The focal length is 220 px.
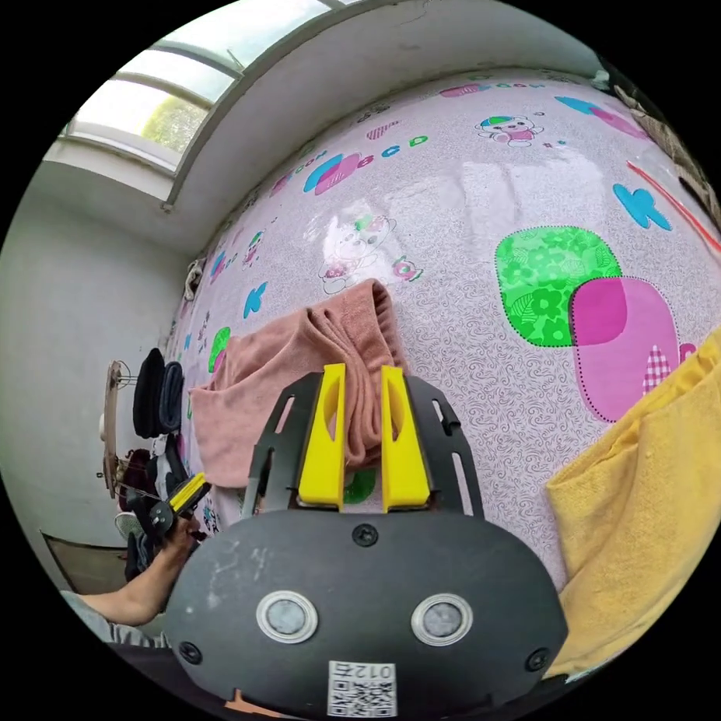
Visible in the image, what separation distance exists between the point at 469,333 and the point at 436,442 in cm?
14.1

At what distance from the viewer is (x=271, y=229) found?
1.725ft

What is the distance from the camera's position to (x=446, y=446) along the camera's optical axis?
0.238 feet

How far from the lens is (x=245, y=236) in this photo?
0.669 meters

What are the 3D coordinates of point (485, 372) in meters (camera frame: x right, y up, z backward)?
(0.107, -0.009, -0.168)

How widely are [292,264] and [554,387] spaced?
0.442 metres

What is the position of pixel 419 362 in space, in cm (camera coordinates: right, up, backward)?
(5.7, -0.2, -20.6)

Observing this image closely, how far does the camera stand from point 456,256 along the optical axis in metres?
0.206

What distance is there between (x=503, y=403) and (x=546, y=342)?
6.4cm

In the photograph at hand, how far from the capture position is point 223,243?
2.914 feet

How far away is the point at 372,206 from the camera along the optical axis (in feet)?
0.989

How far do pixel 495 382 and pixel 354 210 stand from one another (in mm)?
344

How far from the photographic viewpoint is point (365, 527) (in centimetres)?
4.5

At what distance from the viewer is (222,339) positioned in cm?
52.5

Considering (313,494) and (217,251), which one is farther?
(217,251)

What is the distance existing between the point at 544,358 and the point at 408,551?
18.0 cm

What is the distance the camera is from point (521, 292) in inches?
6.36

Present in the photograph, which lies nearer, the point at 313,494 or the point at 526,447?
the point at 313,494

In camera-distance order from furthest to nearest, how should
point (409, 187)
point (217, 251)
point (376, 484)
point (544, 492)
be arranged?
1. point (217, 251)
2. point (409, 187)
3. point (376, 484)
4. point (544, 492)

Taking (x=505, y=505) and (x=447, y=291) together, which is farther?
(x=447, y=291)

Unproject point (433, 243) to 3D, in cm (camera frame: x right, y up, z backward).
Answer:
(8.4, 13.6, -22.5)

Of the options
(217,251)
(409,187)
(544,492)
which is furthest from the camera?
(217,251)

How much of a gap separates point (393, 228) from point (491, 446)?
282 mm
